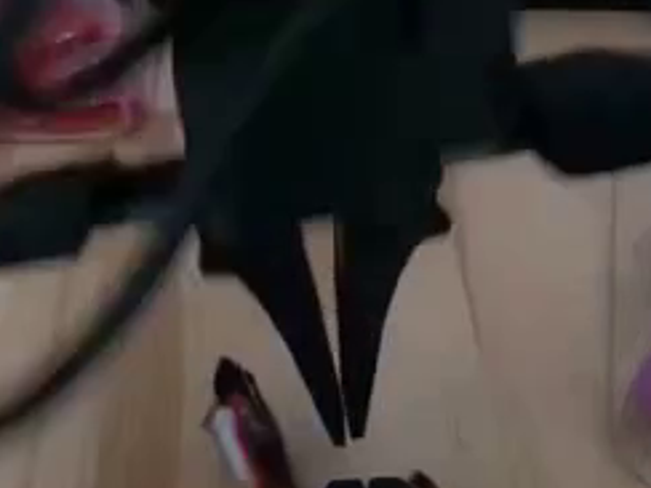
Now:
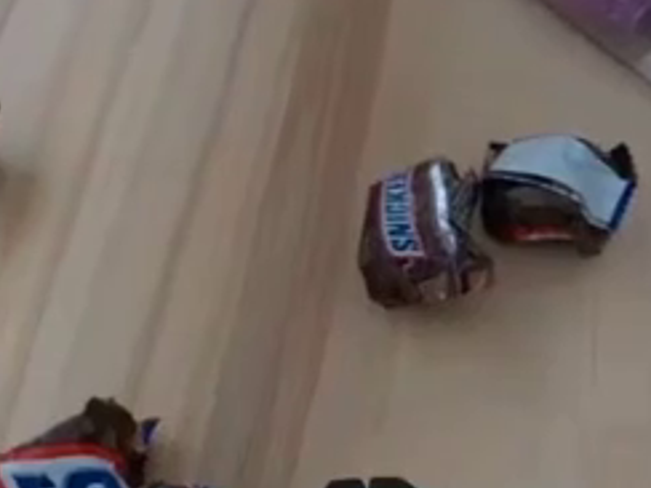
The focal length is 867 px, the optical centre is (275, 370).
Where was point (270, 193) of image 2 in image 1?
out of view
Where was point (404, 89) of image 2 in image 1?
[200, 456]
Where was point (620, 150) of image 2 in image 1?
out of view
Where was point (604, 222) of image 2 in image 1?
out of view
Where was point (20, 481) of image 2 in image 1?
out of view
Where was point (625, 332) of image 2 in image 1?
out of view
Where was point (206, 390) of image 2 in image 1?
out of view
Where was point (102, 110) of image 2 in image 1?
out of view
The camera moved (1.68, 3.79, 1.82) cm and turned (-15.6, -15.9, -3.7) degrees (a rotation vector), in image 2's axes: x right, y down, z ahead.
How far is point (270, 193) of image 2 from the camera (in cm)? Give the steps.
Match in image 1: out of view, so can't triangulate
Estimated depth ≈ 26.2 cm
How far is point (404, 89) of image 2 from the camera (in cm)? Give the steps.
Match in image 1: (200, 456)
Lens distortion: small
With the camera's turn undone = (200, 456) rotated by (15.6, 15.9, 3.7) degrees = (447, 219)
Parallax in y = 219 - 89 = 130 px
Pixels from centre = 219 - 370 = -151 px
Depth = (focal length * move down - pixels from centre * move ahead) / parallax = (867 * 3.79 - (-151) * 1.82) / 130 = (3285.93 - (-274.82)) / 130 = 3560.75 / 130 = 27.4 cm
